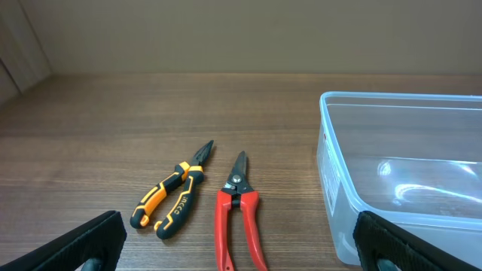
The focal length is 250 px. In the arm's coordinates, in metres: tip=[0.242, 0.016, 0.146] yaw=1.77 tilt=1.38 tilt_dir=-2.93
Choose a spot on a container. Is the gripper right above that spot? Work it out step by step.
Container: at (399, 154)
Spot straight below the gripper: below the image
Error right in the image ~ 0.220 m
Error up in the image ~ 0.205 m
Image right, in the arm's axes = (cos(yaw), sin(yaw)) = (cos(1.77), sin(1.77)) = (-0.198, 0.980)
Image up, in the arm's axes = (-sin(yaw), cos(yaw)) = (-0.980, -0.198)
Move = error right * image right + error up * image up = 0.220 * (-0.198, 0.980) + 0.205 * (-0.980, -0.198) = (-0.244, 0.175) m
Target = tip + move = (0.242, 0.016) + (-0.244, 0.175) = (-0.002, 0.191) m
Distance to move = sqrt((-0.244)**2 + 0.175**2) = 0.300 m
Lined up (within 0.02 m)? 0.300 >= 0.02, so no
